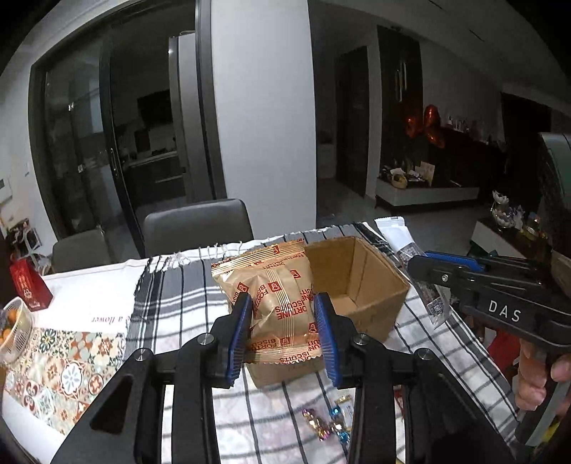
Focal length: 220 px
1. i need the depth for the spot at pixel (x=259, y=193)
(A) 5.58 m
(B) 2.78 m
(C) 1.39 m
(C) 1.39 m
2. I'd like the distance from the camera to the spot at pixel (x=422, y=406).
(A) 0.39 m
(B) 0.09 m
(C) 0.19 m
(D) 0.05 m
(D) 0.05 m
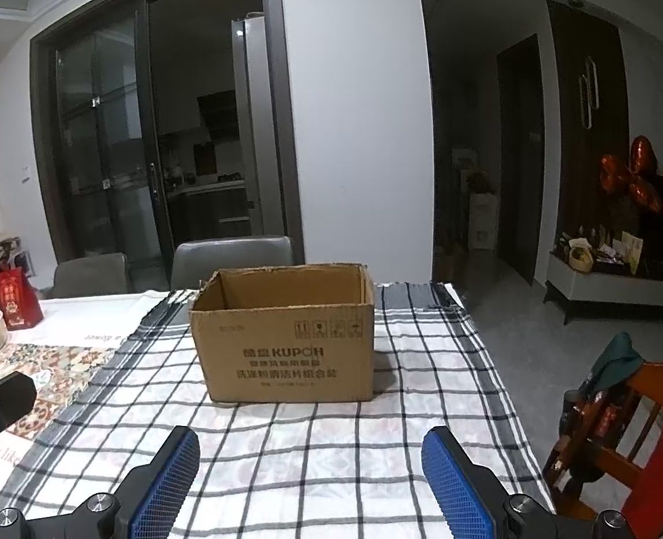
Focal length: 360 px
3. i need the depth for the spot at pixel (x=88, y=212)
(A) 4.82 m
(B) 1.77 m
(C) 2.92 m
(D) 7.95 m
(B) 1.77 m
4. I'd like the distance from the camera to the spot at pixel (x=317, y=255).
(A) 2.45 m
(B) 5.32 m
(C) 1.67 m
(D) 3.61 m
(C) 1.67 m
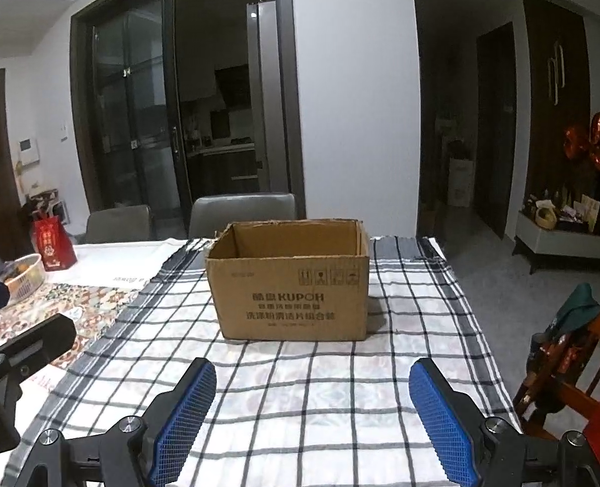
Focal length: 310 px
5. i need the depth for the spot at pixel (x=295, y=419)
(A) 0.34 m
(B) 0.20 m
(A) 0.34 m
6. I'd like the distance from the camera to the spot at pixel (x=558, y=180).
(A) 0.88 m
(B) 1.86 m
(B) 1.86 m
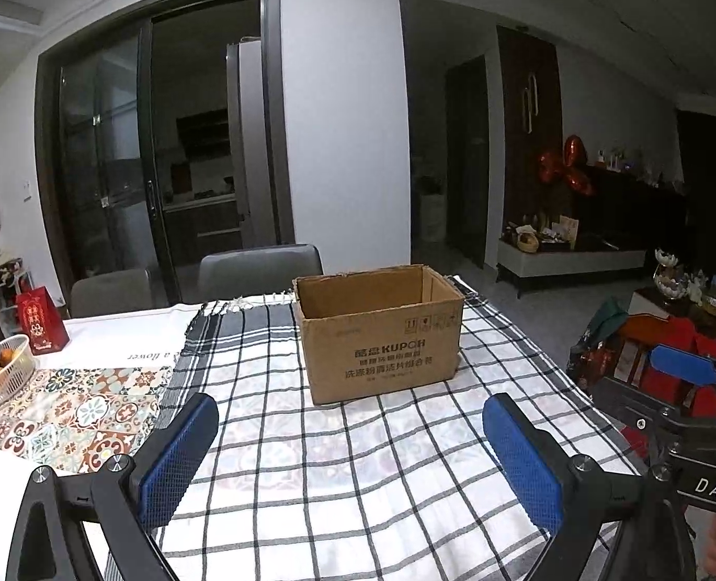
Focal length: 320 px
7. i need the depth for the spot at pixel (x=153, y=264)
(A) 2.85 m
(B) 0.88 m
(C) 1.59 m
(C) 1.59 m
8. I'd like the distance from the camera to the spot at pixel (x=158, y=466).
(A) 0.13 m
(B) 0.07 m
(B) 0.07 m
